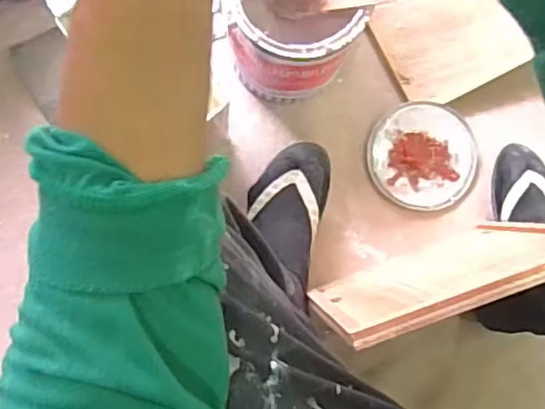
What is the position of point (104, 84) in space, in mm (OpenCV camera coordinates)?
(-64, -46, 241)

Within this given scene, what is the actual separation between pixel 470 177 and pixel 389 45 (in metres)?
0.218

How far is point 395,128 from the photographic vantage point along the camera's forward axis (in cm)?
84.4

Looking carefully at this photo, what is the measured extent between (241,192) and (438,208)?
0.912 ft

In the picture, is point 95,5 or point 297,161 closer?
point 95,5

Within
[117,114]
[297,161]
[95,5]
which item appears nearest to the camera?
[95,5]

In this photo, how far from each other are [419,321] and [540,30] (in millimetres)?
277

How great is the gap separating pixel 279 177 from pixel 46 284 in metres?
0.550

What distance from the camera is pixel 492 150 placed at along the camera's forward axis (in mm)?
843

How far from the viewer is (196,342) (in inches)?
11.74

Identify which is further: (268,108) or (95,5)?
(268,108)

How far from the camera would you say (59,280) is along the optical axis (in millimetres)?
258

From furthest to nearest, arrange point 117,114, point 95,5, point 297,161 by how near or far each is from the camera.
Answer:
point 297,161 > point 117,114 > point 95,5

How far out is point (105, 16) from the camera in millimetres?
226

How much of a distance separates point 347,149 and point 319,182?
0.084 meters

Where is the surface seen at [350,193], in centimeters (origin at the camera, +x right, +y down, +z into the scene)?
(11.0, -1.6, 84.3)

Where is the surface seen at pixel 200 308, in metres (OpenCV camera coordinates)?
(-0.034, 0.050, 0.299)

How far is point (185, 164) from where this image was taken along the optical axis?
10.88 inches

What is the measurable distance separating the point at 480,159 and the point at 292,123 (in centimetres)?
27.1

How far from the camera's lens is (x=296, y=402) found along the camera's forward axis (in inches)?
14.60

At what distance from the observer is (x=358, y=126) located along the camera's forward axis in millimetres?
849

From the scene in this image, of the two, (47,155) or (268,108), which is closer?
(47,155)

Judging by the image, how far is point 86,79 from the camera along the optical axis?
0.783 feet
